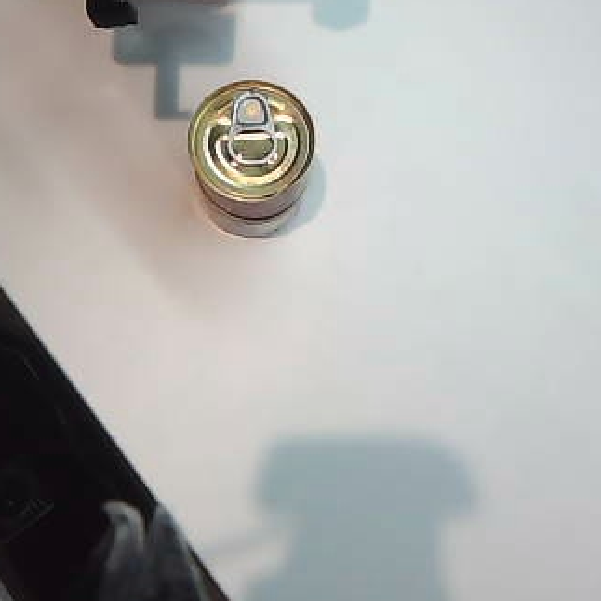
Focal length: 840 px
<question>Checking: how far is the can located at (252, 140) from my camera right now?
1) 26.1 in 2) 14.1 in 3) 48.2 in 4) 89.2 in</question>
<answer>2</answer>
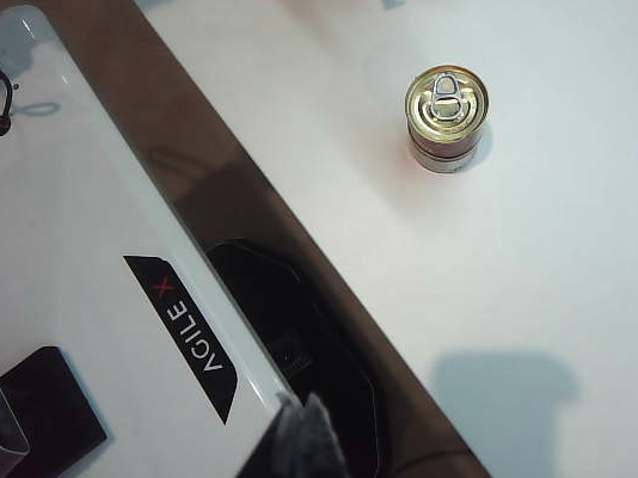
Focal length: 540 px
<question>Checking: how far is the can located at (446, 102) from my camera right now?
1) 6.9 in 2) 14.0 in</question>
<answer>2</answer>
